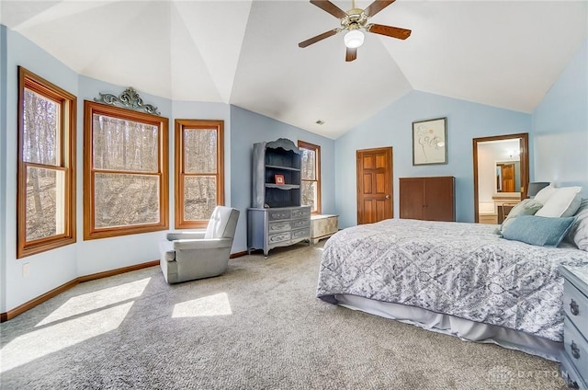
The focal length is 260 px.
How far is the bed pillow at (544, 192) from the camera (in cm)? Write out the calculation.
Opposite edges: (553, 183), (537, 203)
Actual size ≈ 23.7 cm
Size in the image = sqrt((553 - 537)^2 + (203 - 183)^2) = 26 px
Depth = focal length * actual size / size in the image = 260 * 23.7 / 26 = 237.0 cm
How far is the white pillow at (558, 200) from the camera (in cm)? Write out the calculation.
Opposite edges: (535, 215), (581, 188)
Actual size ≈ 42.9 cm
Size in the image = sqrt((581 - 535)^2 + (215 - 188)^2) = 53 px
Depth = focal length * actual size / size in the image = 260 * 42.9 / 53 = 210.5 cm
